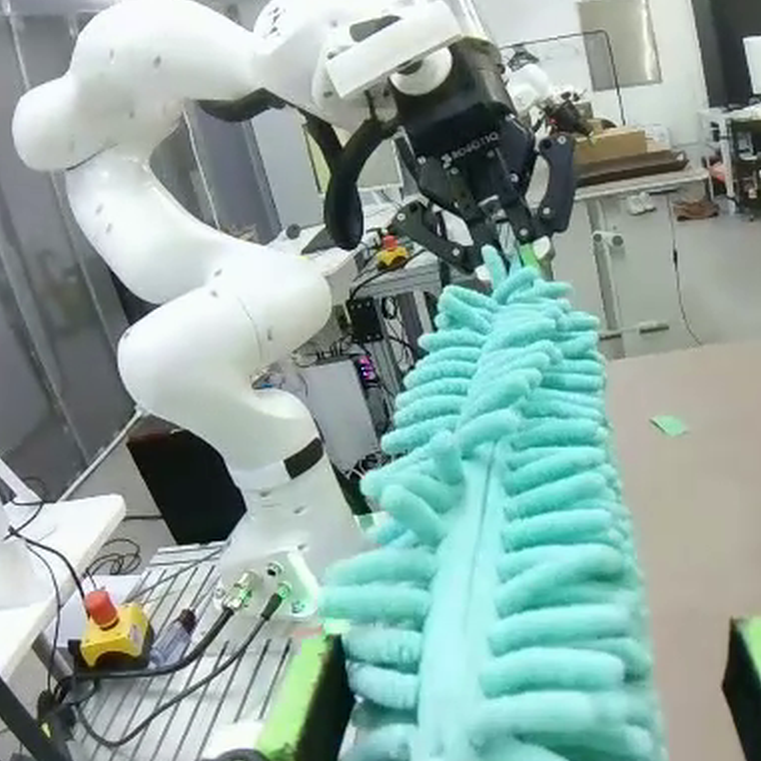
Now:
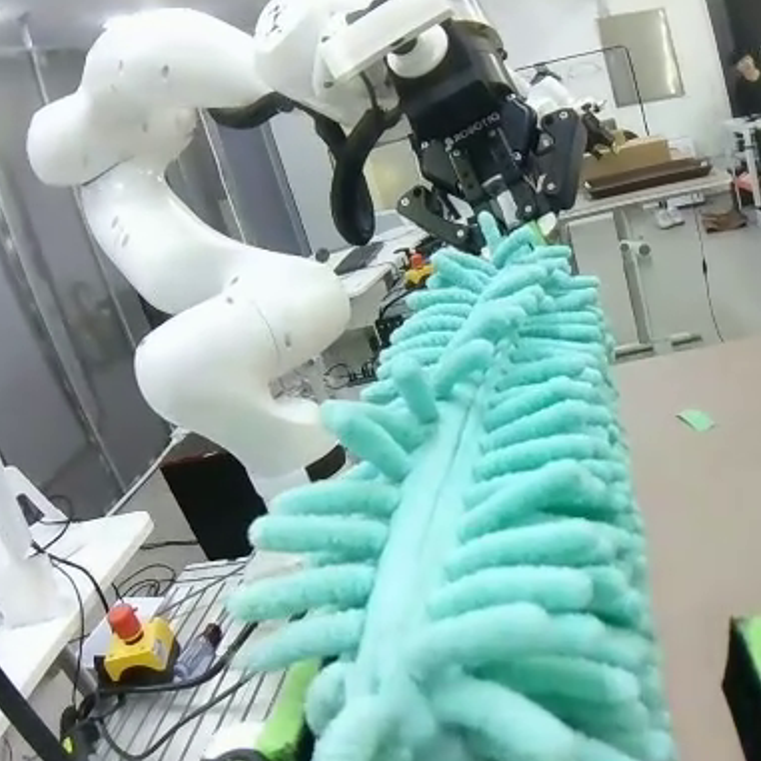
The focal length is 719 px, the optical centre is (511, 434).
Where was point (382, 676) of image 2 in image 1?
[446, 742]
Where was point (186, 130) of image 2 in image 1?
[172, 118]
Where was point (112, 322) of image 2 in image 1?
[79, 290]
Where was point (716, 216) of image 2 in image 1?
[687, 204]
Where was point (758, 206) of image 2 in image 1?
[730, 196]
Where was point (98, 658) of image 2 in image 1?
[73, 642]
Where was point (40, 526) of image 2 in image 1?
[13, 507]
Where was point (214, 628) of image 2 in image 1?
[188, 614]
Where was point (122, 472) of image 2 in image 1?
[87, 444]
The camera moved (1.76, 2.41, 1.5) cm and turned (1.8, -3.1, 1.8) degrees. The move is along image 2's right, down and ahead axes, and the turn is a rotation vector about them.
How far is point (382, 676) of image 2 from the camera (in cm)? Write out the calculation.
Same point in image 1: (446, 742)
Lens distortion: too large to triangulate
Depth by eye: about 11.3 cm
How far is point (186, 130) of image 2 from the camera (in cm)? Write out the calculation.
Same point in image 1: (172, 118)
Lens distortion: too large to triangulate
Depth by eye: about 71.2 cm
